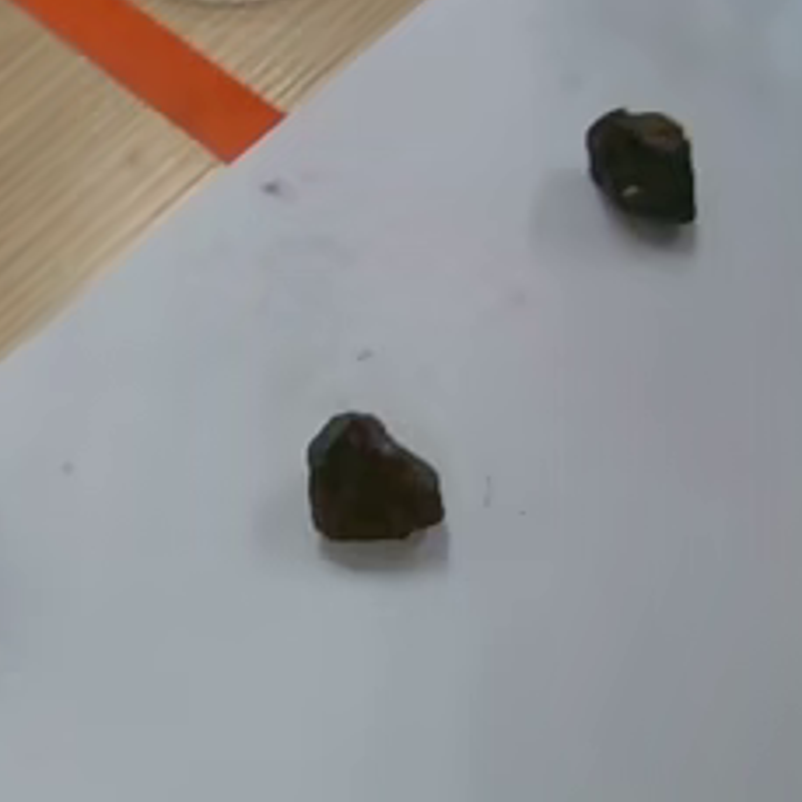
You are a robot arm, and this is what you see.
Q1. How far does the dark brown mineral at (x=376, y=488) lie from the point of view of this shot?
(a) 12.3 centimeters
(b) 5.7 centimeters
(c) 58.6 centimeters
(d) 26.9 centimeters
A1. (d) 26.9 centimeters

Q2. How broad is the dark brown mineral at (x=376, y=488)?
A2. 2.5 centimeters.

